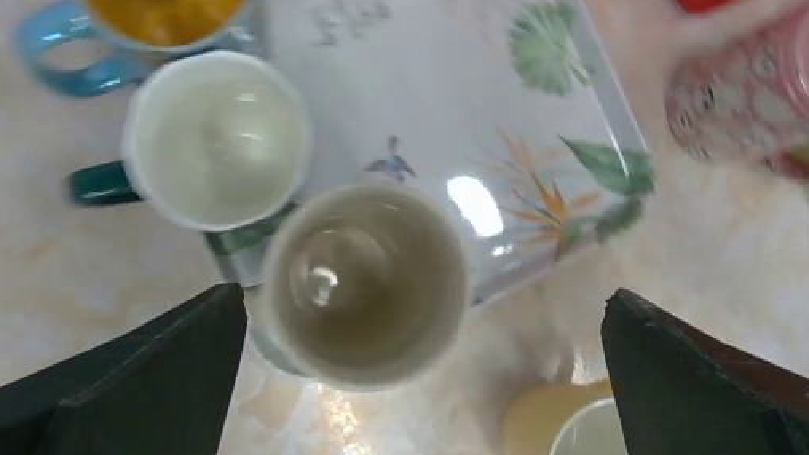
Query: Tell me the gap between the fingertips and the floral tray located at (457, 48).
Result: 0.323 m.
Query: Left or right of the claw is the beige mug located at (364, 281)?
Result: Left.
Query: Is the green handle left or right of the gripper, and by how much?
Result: Left: 0.148 m.
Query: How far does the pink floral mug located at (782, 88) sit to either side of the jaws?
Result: Right: 0.218 m.
